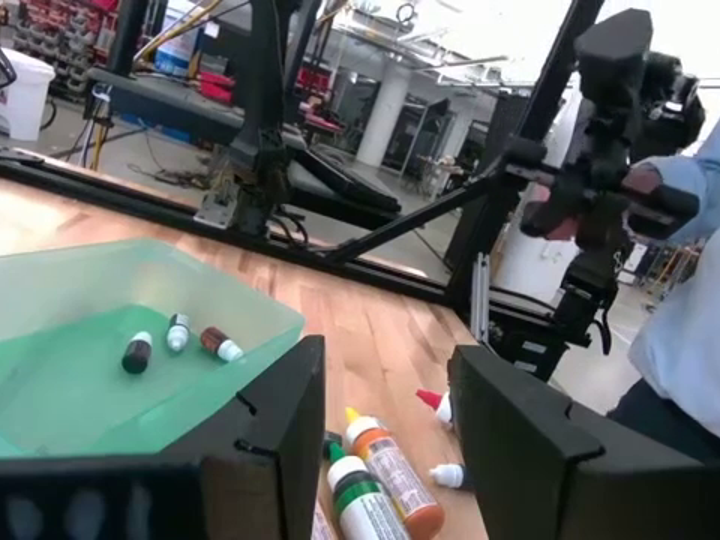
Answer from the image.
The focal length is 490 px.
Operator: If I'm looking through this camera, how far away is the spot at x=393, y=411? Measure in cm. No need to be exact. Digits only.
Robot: 43
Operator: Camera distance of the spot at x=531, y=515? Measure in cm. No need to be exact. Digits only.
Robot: 7
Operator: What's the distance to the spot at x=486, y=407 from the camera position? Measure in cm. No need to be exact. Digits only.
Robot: 9
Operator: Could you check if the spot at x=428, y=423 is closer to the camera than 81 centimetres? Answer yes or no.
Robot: yes
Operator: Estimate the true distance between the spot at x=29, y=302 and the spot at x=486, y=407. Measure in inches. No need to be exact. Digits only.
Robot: 15
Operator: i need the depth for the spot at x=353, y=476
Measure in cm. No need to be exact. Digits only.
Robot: 30
